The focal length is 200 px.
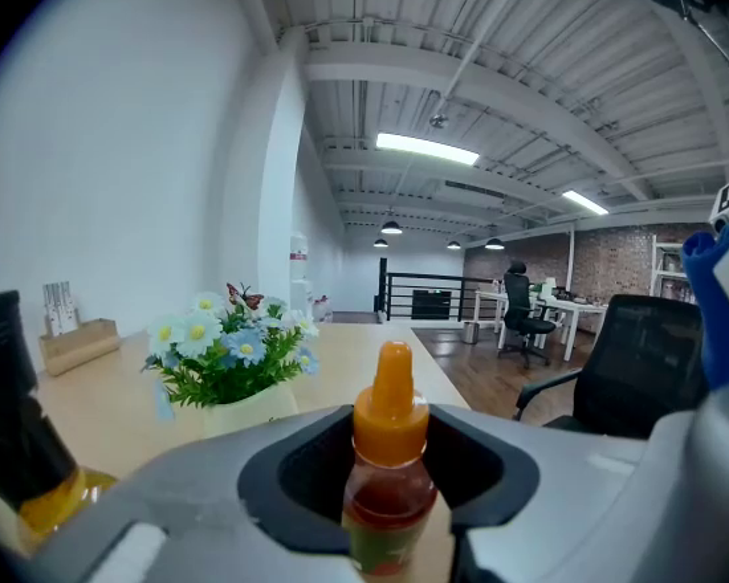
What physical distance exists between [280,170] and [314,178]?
74.21 inches

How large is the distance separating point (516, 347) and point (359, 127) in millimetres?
3649

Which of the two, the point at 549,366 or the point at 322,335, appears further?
the point at 549,366

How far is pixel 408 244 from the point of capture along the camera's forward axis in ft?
16.531

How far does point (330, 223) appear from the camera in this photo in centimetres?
415.1

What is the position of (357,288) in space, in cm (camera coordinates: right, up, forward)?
(-19.2, 8.7, 526.7)

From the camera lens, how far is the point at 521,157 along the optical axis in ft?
7.480

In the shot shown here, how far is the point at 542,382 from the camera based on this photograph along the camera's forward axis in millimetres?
481

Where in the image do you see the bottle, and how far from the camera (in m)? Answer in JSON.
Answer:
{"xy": [386, 469], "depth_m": 0.072}

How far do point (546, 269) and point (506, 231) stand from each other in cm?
153.1

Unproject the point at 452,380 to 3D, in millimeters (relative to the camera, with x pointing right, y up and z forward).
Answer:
(828, -846, 1680)

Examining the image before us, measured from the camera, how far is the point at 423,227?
500.9cm

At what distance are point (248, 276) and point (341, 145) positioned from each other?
111.64 inches

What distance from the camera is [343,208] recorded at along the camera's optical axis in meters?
5.126

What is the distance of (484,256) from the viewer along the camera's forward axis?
475.5 cm

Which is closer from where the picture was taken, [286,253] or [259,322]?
[259,322]

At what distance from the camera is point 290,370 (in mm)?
174

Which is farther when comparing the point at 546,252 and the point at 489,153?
the point at 546,252
